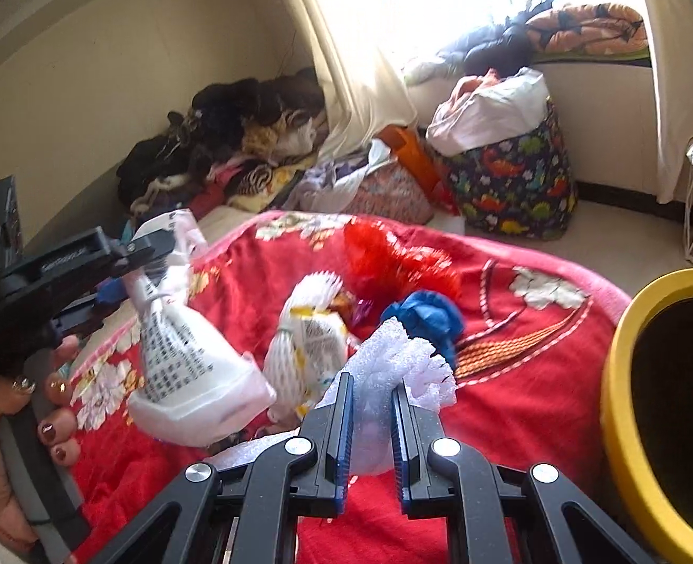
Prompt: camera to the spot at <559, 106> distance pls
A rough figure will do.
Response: 0.95m

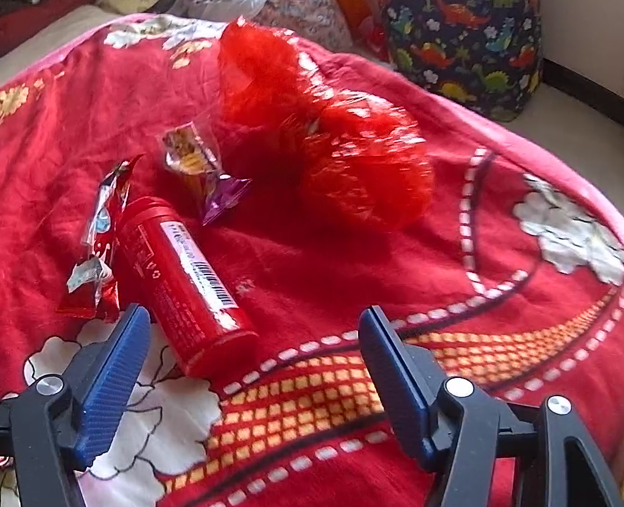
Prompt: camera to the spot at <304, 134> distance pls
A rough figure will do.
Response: 0.17m

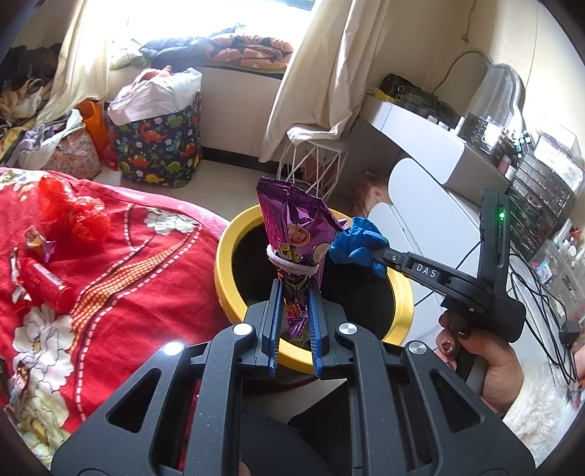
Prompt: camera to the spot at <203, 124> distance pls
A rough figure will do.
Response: 1.22m

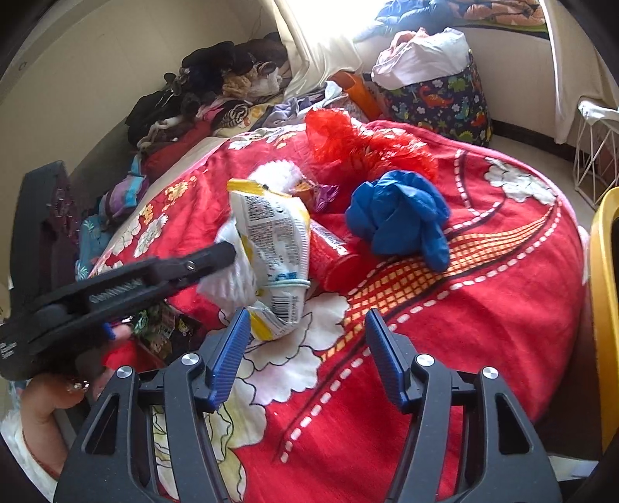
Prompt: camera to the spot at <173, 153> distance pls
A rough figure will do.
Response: 1.18m

